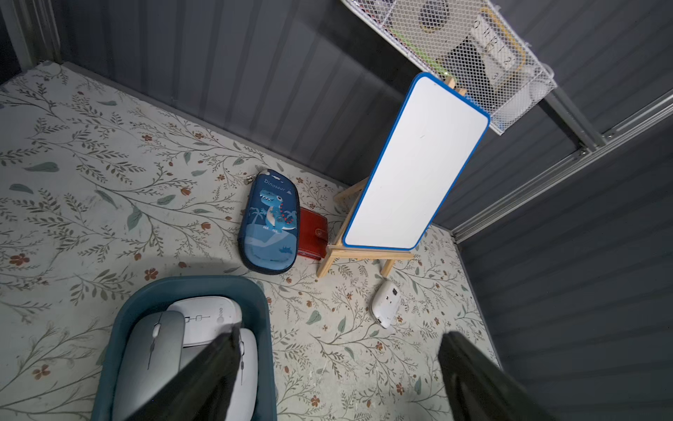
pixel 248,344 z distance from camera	31.5 centimeters.
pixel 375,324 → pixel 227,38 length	60.4 centimeters.
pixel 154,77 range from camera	49.5 centimeters.
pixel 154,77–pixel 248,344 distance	53.6 centimeters.
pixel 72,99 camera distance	41.3 centimeters.
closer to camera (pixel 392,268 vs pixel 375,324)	Pixel 375,324.
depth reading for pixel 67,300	28.1 centimeters.
